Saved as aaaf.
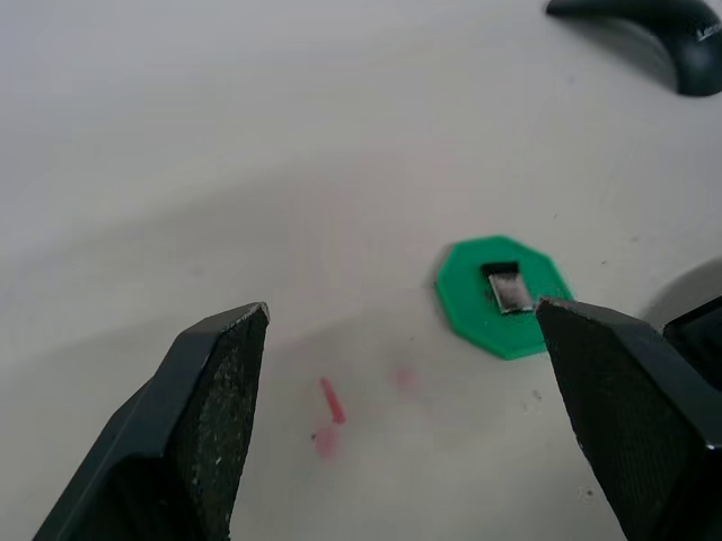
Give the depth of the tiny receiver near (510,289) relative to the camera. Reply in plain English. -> The depth is 159 mm.
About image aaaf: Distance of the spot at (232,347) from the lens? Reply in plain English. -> 79 mm or so.
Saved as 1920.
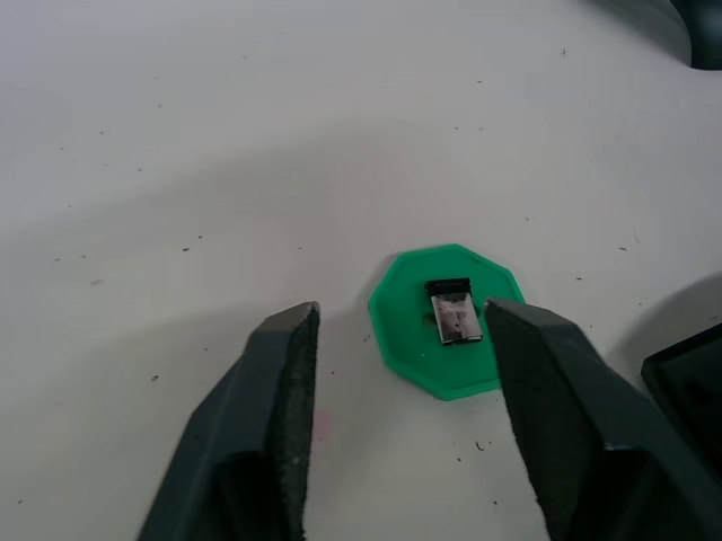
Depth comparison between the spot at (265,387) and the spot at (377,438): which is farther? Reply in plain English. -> The spot at (377,438) is more distant.
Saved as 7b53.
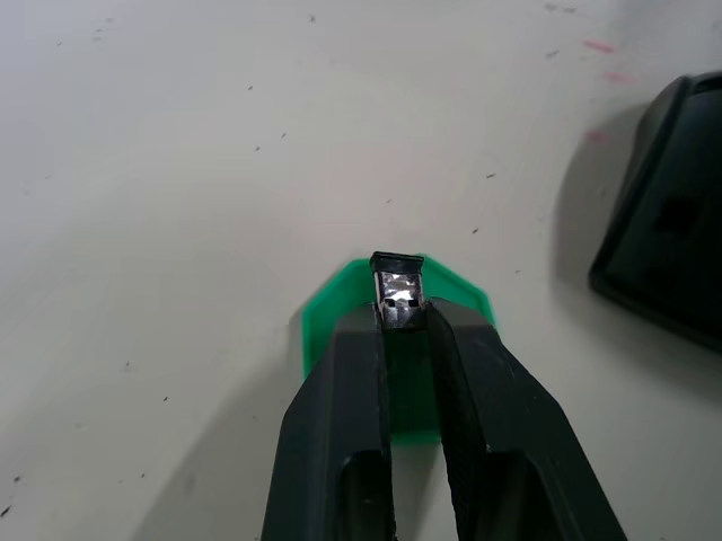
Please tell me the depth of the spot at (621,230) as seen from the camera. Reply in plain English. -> Roughly 110 mm from the viewpoint.
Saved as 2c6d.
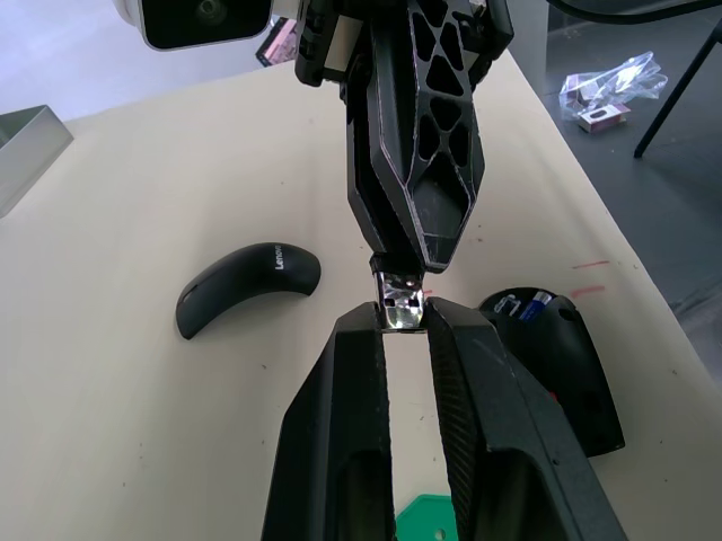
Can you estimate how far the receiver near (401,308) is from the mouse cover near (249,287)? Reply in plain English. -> Approximately 227 mm.
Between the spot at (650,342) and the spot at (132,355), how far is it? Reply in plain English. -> I get 332 mm.
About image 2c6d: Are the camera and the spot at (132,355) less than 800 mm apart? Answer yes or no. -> Yes
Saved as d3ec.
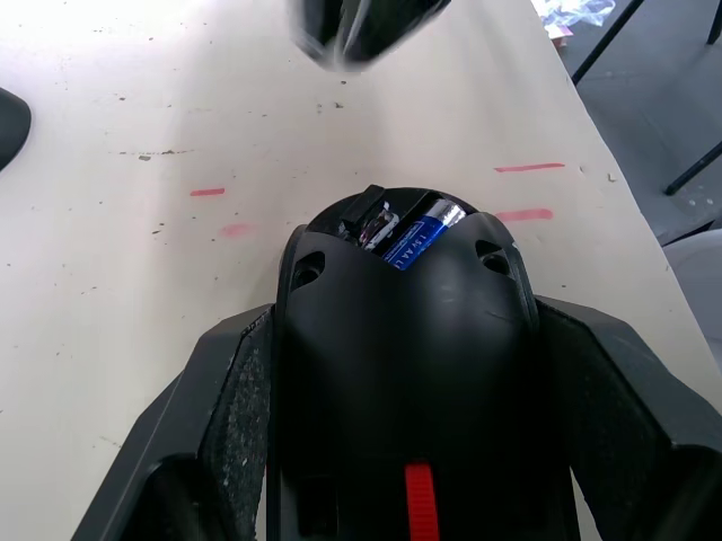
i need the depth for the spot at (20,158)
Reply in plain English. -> About 156 mm from the camera.
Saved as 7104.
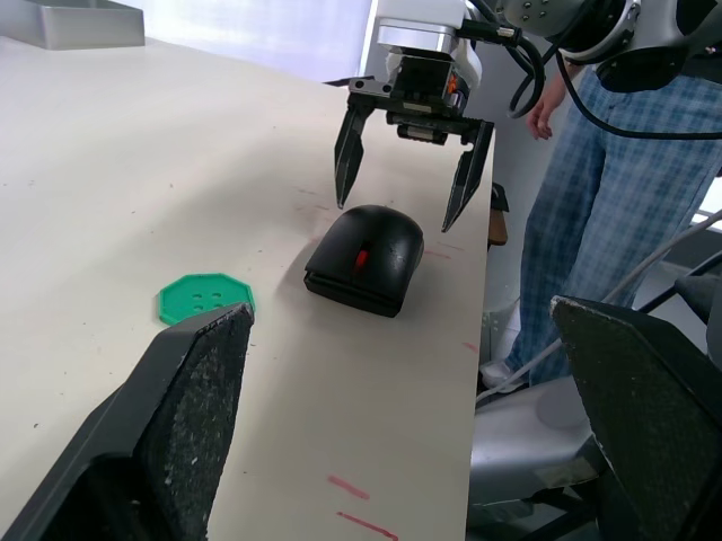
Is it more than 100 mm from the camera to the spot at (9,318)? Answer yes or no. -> Yes
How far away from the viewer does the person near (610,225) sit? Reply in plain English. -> About 862 mm from the camera.
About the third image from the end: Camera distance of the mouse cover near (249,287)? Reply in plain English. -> I'd estimate 306 mm.
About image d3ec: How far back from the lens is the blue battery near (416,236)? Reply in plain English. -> Looks like 99 mm.
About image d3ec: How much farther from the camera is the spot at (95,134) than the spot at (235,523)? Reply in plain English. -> The spot at (95,134) sits 96 mm further back.
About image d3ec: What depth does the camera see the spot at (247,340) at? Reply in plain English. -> Around 74 mm.
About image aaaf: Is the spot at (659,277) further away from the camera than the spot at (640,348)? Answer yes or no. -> Yes
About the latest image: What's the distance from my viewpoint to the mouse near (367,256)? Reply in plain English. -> The depth is 256 mm.
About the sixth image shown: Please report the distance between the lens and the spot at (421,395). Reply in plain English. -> About 205 mm.
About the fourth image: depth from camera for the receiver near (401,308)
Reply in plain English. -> Close to 97 mm.
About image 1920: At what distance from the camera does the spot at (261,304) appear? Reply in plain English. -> Depth: 133 mm.
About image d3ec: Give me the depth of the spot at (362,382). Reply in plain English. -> Around 79 mm.
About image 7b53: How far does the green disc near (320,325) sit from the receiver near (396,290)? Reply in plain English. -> Best guess: 21 mm.
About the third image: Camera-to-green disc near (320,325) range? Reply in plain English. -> About 108 mm from the camera.
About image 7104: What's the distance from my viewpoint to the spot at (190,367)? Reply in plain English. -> Estimated at 69 mm.
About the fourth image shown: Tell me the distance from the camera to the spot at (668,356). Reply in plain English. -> Somewhere near 228 mm.
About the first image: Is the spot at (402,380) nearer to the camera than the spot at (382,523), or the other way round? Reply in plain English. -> The spot at (382,523) is nearer the lens.
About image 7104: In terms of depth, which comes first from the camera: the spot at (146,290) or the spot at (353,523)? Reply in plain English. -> The spot at (353,523), it seems.
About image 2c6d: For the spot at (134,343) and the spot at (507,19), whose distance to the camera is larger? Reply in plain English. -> The spot at (134,343), it's more distant.
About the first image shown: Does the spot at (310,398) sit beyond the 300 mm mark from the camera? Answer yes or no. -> No
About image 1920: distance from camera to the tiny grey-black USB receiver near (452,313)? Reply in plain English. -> Estimated at 130 mm.
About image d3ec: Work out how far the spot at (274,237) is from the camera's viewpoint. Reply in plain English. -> Close to 132 mm.
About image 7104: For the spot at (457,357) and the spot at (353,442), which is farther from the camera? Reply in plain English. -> Looks like the spot at (457,357).
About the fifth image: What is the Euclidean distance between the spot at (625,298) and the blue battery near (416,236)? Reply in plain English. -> Just about 62 mm.
